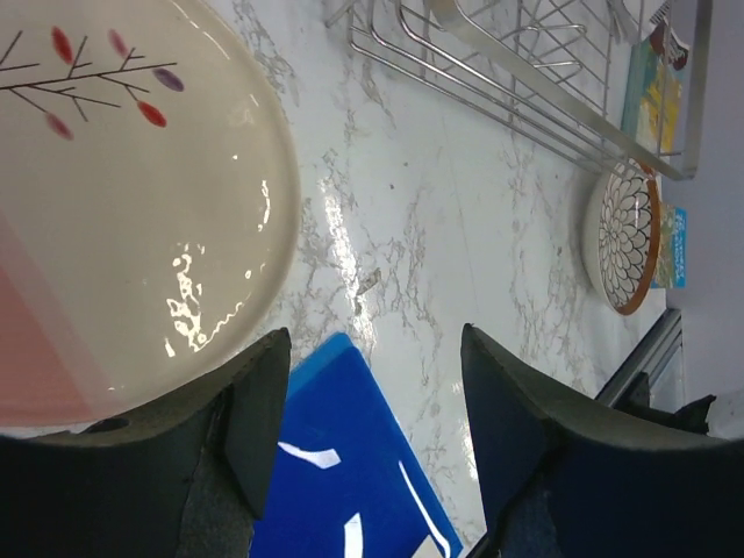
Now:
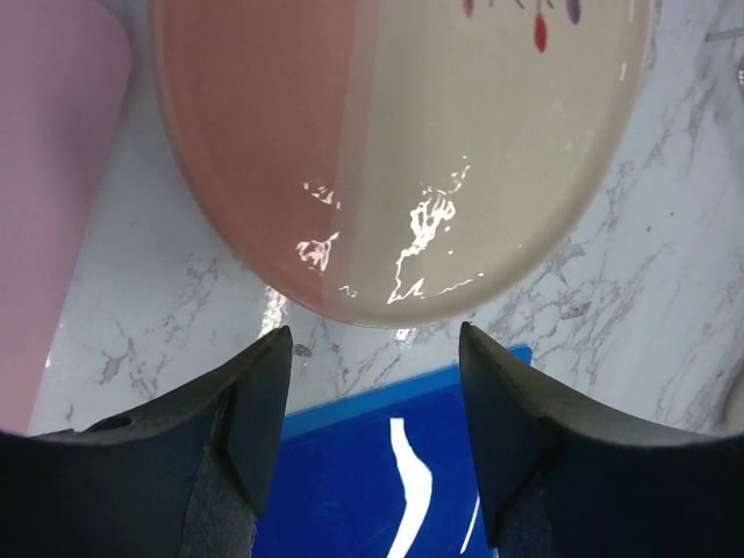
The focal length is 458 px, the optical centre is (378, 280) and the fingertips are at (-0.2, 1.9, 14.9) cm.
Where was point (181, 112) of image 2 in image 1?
out of view
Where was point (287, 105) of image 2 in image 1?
out of view
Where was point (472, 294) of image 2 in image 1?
[247, 318]
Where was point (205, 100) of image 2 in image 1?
out of view
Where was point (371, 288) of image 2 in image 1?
[143, 372]
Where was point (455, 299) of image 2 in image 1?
[234, 329]
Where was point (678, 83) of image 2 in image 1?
[331, 72]
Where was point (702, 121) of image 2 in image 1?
[378, 87]
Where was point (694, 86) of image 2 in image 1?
[348, 67]
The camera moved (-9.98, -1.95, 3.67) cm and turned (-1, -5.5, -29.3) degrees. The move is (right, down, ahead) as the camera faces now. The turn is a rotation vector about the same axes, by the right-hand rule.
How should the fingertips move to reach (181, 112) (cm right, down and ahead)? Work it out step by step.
In image 1: out of view, so can't triangulate
Depth by eye ≈ 13.3 cm
Right of the camera = (x − centre x) × depth ÷ focal length = (181 − 378) × 13.3 ÷ 458 = -5.7 cm
Down from the camera = (y − centre y) × depth ÷ focal length = (112 − 280) × 13.3 ÷ 458 = -4.9 cm
From the fingertips = (right, down, depth) − fingertips = (-5.7, -4.9, 13.3) − (-0.2, 1.9, 14.9) = (-5.5, -6.8, -1.6) cm
Between the fingers? no
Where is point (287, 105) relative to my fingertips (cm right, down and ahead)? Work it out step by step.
In image 1: out of view, so can't triangulate
Depth by eye ≈ 14.9 cm
Right of the camera = (x − centre x) × depth ÷ focal length = (287 − 378) × 14.9 ÷ 458 = -3.0 cm
Down from the camera = (y − centre y) × depth ÷ focal length = (105 − 280) × 14.9 ÷ 458 = -5.7 cm
From the fingertips = (right, down, depth) − fingertips = (-3.0, -5.7, 14.9) − (-0.2, 1.9, 14.9) = (-2.8, -7.6, 0.0) cm
Between the fingers? no
